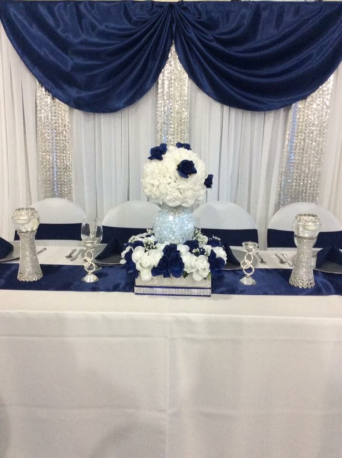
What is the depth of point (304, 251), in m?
1.234
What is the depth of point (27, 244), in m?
1.257
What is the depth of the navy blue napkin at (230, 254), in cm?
143.5
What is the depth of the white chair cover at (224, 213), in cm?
207.2
